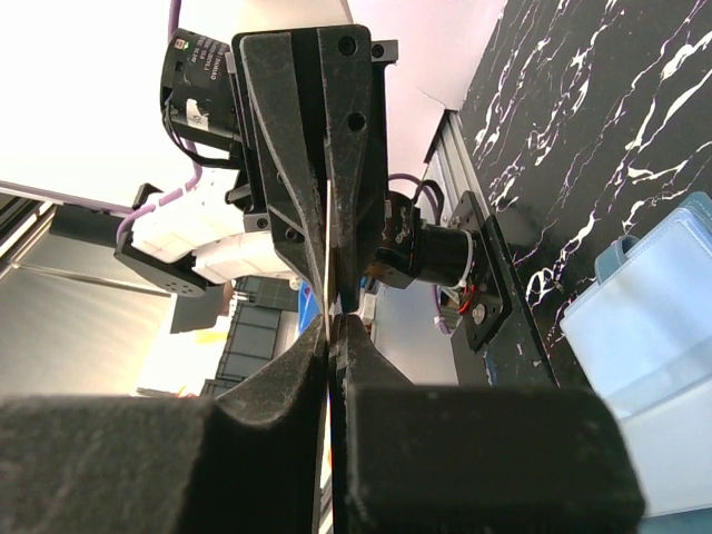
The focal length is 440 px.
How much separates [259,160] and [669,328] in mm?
204

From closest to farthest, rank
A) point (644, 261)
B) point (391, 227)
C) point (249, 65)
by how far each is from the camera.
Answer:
point (249, 65) → point (644, 261) → point (391, 227)

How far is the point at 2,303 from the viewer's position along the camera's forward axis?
296.1 centimetres

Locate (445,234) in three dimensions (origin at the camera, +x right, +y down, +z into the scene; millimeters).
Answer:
(91, -38, 449)

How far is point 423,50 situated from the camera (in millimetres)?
600

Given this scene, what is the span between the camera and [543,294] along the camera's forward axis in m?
0.34

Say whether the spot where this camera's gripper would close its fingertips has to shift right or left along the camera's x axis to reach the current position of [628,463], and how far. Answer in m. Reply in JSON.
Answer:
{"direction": "right", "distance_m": 0.028}

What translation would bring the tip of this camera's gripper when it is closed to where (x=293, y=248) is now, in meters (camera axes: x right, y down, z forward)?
(-0.019, -0.026, 0.036)

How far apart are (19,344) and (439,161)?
10.740ft

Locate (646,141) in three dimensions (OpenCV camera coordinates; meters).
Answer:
(0.176, -0.078, 0.262)

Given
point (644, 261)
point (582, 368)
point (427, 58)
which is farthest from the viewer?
point (427, 58)

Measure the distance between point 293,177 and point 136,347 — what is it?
322.7cm

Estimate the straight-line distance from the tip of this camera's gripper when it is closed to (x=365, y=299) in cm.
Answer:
79.1

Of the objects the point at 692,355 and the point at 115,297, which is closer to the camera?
the point at 692,355

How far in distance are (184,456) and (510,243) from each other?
0.41 m

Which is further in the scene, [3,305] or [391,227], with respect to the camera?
[3,305]

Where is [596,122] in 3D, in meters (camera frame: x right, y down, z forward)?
(0.173, -0.107, 0.313)

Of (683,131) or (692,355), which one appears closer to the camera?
(692,355)

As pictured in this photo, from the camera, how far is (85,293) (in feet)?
10.21

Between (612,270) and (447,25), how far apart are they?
1.546 feet

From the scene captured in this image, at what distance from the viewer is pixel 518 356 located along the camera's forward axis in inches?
14.02

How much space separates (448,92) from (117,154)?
534 mm

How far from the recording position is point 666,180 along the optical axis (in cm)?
24.2

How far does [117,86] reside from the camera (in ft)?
2.05

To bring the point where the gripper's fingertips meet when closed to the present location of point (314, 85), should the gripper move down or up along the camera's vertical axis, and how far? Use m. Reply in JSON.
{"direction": "up", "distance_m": 0.096}

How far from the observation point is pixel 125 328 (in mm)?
3034

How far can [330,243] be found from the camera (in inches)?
6.21
